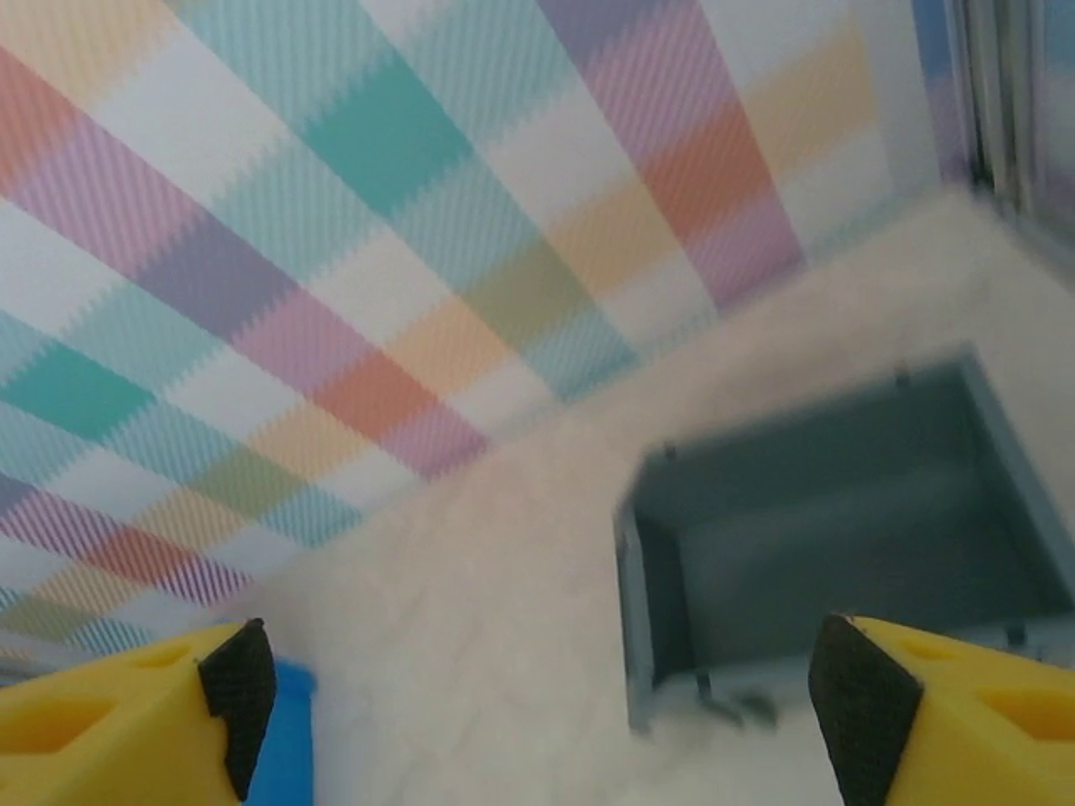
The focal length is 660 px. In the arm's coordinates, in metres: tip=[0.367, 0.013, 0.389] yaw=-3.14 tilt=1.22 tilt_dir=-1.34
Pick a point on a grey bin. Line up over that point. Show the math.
Grey bin: pixel (840, 538)
Spot straight below the gripper: below the picture
Offset right in the picture ≈ 0.018 m
Offset up in the picture ≈ 0.182 m
Picture right, in the arm's axes = (cos(yaw), sin(yaw)) = (cos(-3.14), sin(-3.14)) = (-1.000, -0.002)
Picture up, in the arm's axes = (-sin(yaw), cos(yaw)) = (0.002, -1.000)
Move = offset right × picture right + offset up × picture up = 0.018 × (-1.000, -0.002) + 0.182 × (0.002, -1.000) = (-0.018, -0.182) m
New position = tip + move = (0.367, 0.013) + (-0.018, -0.182) = (0.349, -0.169) m
Length of the move = √((-0.018)² + (-0.182)²) = 0.183 m
Lined up before moving (within 0.02 m)? 0.183 ≥ 0.02, so no
